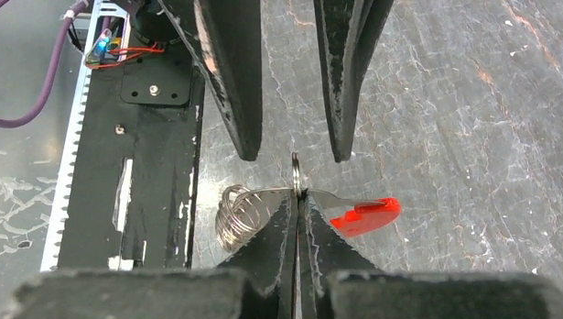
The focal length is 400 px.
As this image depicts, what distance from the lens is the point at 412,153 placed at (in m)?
0.43

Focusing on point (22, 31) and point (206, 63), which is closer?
point (206, 63)

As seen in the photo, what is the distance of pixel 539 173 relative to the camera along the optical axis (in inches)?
16.97

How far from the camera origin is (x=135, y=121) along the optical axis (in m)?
0.41

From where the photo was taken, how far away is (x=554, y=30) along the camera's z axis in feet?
1.63

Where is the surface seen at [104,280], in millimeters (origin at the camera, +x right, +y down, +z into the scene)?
(-15, 10, 35)

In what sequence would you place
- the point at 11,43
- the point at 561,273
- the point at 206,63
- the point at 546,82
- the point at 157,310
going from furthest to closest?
the point at 546,82 > the point at 11,43 > the point at 561,273 > the point at 206,63 > the point at 157,310

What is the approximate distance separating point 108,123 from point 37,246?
0.13 m

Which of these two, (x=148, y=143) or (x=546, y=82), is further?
(x=546, y=82)

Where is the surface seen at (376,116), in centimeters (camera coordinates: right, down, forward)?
(10.7, -4.8, 43.9)

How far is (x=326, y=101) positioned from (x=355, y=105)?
0.01 m

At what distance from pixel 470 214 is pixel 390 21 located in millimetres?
248

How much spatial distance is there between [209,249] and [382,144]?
0.693 ft

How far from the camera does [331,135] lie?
136 mm

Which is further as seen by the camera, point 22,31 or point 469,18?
point 469,18

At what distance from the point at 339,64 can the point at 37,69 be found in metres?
0.42

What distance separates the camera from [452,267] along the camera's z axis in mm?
391

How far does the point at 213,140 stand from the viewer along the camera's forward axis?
0.42 meters

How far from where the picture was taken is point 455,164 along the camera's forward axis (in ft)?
1.40

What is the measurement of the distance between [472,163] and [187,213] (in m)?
0.31

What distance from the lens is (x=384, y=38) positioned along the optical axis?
0.47m

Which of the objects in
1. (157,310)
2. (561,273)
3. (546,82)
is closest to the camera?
(157,310)

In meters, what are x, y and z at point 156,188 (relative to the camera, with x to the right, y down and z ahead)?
(-0.121, 0.028, 0.395)
